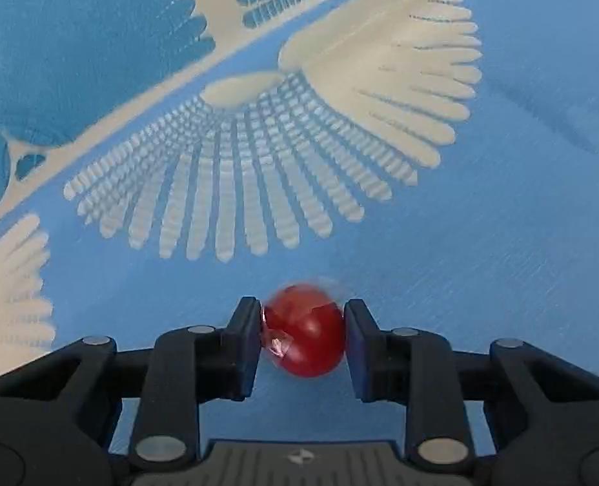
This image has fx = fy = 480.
Query: Of the two, the surface at (239, 15) and the surface at (77, 294), which one is farther back?
Result: the surface at (239, 15)
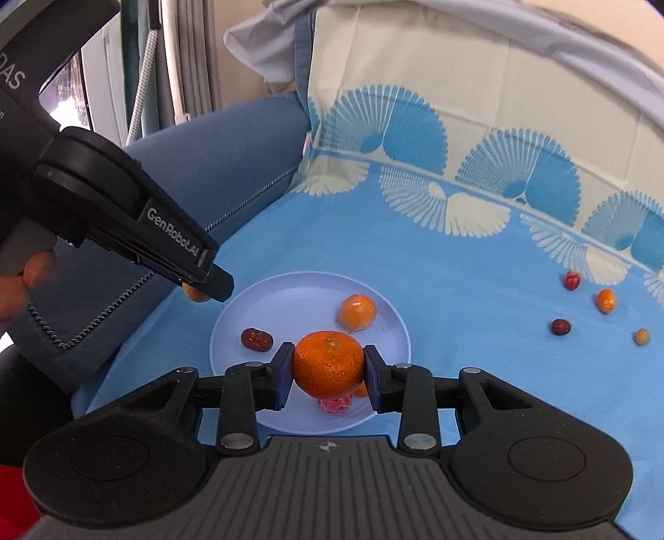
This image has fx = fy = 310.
Query: Of the two, the surface at (372, 292) and the surface at (423, 261), which one is farther back?
Result: the surface at (423, 261)
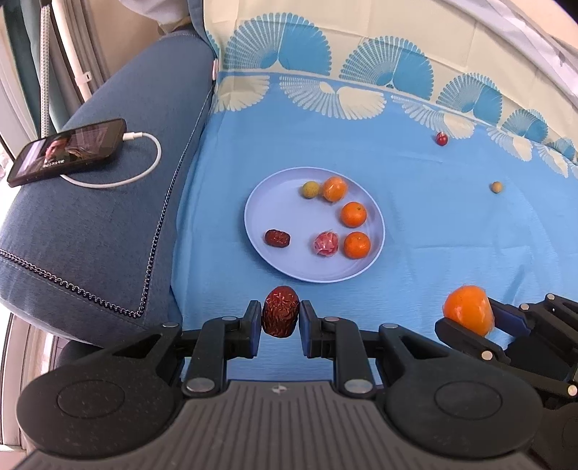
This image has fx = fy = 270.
Query: Of the two, the surface at (211, 262) and the surface at (478, 206), which one is farther back?
Result: the surface at (478, 206)
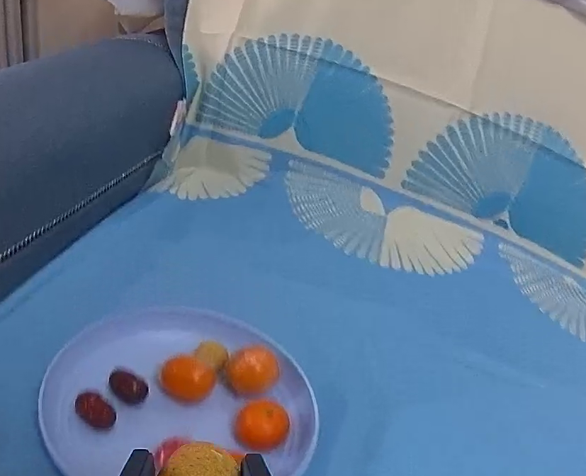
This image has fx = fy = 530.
Query: Of the two, the surface at (312, 196) and the surface at (126, 125), which one is farther back?
Result: the surface at (312, 196)
